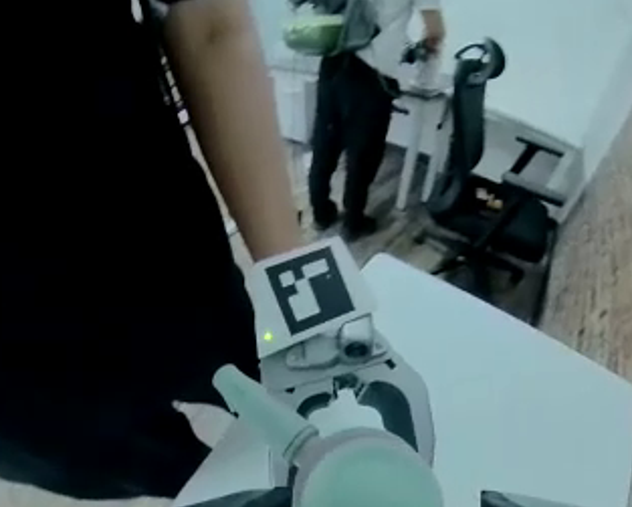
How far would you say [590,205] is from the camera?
1.287 m

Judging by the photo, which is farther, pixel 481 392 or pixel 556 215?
pixel 556 215

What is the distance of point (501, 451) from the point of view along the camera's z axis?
30.5cm

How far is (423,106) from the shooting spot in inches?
63.11

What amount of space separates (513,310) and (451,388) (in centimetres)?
125.8

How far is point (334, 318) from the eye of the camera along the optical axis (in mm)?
192

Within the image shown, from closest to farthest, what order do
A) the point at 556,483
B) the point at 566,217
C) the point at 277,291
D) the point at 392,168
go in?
the point at 277,291 < the point at 556,483 < the point at 566,217 < the point at 392,168

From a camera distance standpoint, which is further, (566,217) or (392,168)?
(392,168)

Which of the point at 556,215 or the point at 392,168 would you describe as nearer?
the point at 556,215

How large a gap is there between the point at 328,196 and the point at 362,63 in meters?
0.748

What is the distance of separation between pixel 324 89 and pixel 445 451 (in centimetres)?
160.7

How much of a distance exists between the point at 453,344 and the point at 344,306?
0.343 meters

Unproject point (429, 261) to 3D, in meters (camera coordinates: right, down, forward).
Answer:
(0.628, 0.026, 1.655)

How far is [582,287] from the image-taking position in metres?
0.881

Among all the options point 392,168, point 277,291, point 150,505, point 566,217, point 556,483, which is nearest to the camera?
point 277,291

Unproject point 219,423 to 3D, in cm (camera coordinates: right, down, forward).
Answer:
(-40.9, 63.5, 107.4)

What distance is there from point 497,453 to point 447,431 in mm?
82

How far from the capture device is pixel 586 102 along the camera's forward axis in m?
1.413

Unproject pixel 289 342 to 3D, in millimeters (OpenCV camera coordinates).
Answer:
(-18, 55, 190)

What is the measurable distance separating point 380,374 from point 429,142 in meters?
2.380

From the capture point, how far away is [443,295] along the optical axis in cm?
52.4

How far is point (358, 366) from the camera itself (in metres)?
0.193

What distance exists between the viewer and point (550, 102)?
61.73 inches
